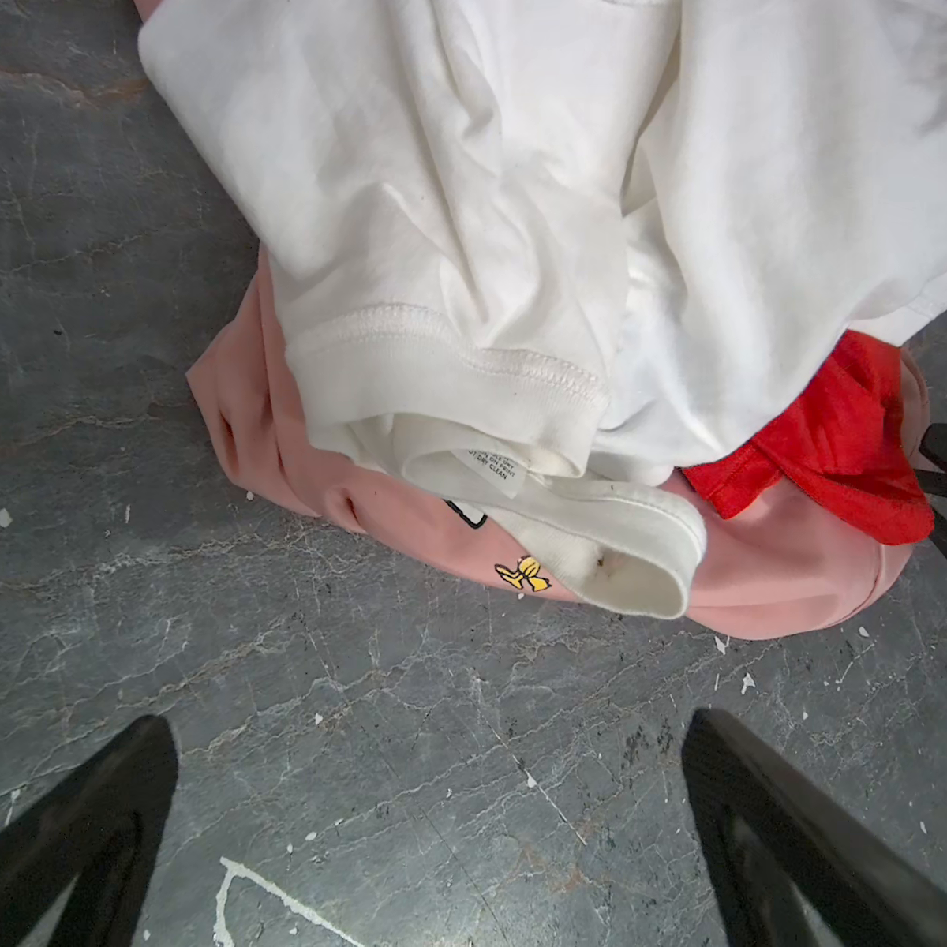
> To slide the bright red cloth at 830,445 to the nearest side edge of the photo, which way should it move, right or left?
right
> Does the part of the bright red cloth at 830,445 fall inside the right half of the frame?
yes
